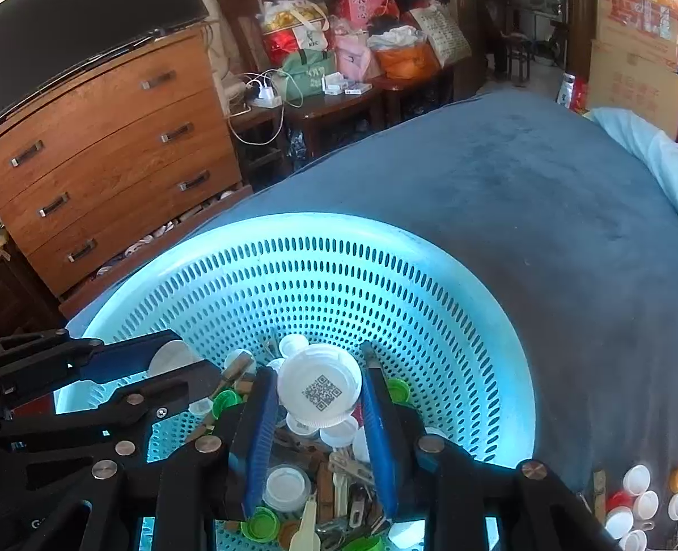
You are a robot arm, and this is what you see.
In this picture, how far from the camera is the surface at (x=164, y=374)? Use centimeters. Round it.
About 13 cm
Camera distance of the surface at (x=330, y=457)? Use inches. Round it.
About 10 in
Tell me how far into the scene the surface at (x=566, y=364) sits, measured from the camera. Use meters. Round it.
About 0.31 m
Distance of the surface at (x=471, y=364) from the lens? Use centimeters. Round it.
About 25 cm
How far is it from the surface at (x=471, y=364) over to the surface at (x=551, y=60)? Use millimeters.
About 5014 mm
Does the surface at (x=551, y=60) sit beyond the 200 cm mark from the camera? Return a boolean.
True
